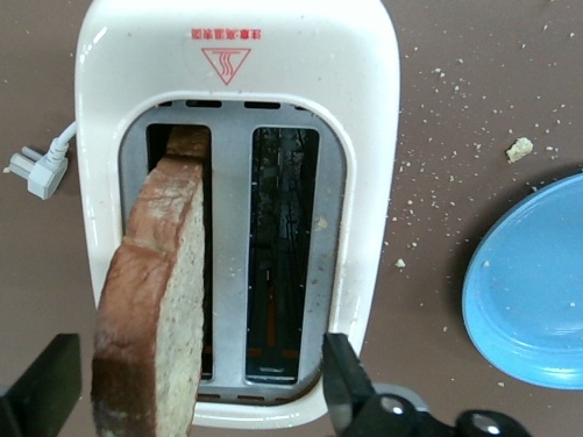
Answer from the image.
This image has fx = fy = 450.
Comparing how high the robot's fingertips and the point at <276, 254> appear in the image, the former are lower.
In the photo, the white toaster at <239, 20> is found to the right of the gripper.
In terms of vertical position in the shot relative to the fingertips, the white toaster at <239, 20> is further up.
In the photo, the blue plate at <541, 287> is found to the right of the gripper.
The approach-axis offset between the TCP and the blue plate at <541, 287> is 19.3 cm.
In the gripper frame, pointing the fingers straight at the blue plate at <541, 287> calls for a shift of 26.0 cm to the right and 4.5 cm down.
